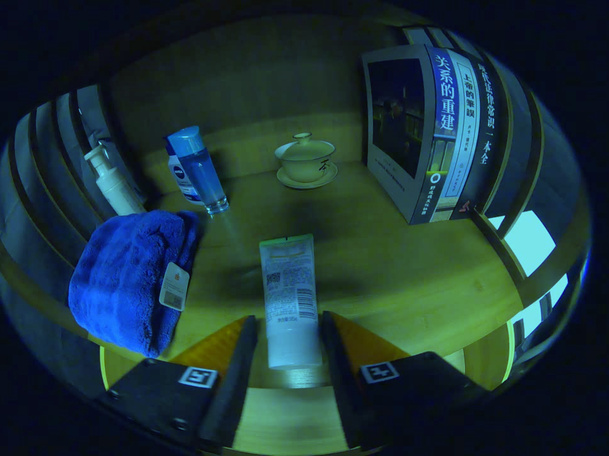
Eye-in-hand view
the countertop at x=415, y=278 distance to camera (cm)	17.9
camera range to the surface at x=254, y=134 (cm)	30.5
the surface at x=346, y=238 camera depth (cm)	22.9
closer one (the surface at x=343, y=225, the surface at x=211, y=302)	surface at x=211, y=302
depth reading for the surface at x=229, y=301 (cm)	17.8
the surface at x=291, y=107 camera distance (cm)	27.6
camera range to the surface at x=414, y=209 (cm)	21.9
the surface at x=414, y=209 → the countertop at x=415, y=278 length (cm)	9.3
